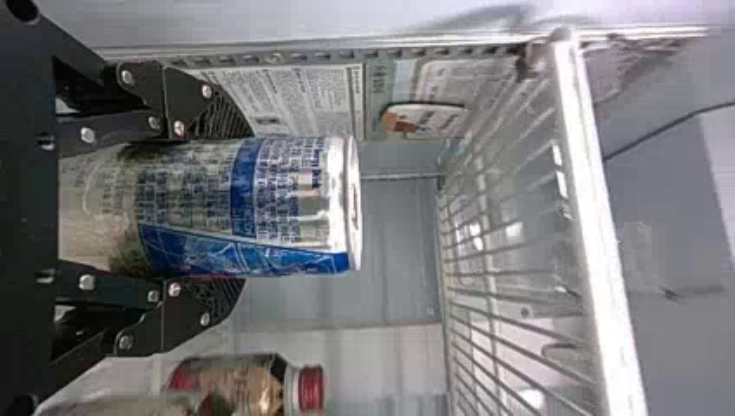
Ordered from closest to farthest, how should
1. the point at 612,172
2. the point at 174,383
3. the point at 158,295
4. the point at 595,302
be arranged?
the point at 158,295 → the point at 595,302 → the point at 174,383 → the point at 612,172

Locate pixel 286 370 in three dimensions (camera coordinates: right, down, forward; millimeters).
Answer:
(-76, 144, 330)

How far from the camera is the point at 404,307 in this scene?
493mm

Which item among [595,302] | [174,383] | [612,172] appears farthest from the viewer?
[612,172]

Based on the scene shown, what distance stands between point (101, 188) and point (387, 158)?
31.1 centimetres

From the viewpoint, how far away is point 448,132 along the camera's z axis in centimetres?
33.8

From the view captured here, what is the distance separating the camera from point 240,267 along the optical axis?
0.445 feet

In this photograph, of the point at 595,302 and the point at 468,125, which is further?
the point at 468,125

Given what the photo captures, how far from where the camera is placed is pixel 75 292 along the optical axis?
0.094m

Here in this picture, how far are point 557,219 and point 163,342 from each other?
0.195 m

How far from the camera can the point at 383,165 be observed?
443mm

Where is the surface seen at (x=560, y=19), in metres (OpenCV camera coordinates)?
(0.101, -0.101, 0.202)

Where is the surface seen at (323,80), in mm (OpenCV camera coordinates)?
(-33, -84, 251)

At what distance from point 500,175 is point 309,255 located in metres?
0.200

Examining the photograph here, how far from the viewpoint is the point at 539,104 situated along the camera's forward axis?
8.51 inches

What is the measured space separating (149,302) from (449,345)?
0.400 meters

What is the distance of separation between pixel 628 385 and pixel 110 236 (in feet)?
0.673

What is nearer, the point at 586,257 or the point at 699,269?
the point at 586,257

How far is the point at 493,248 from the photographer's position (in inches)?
12.14

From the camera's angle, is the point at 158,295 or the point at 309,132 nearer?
the point at 158,295

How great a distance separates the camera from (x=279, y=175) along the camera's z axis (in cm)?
13.1

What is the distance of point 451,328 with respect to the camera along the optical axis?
18.08 inches

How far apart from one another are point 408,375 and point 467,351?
106mm
